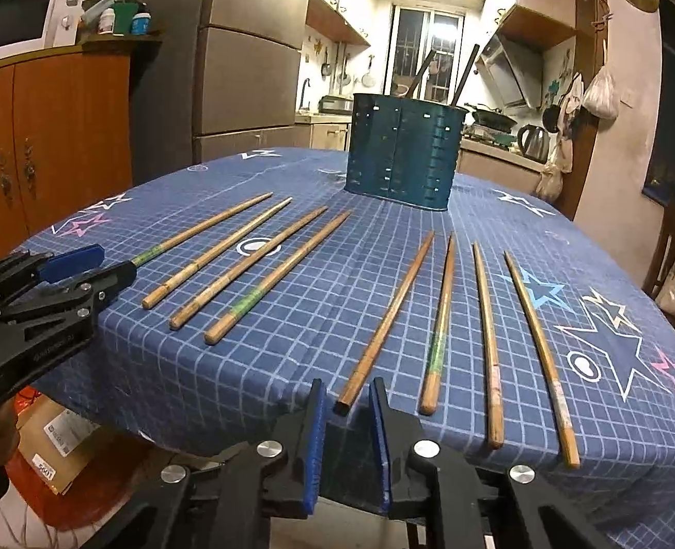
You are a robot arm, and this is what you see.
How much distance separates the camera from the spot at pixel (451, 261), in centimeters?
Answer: 25.5 cm.
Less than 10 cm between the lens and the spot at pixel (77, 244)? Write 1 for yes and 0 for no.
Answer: 0
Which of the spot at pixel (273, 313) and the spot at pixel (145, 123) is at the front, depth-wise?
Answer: The spot at pixel (273, 313).
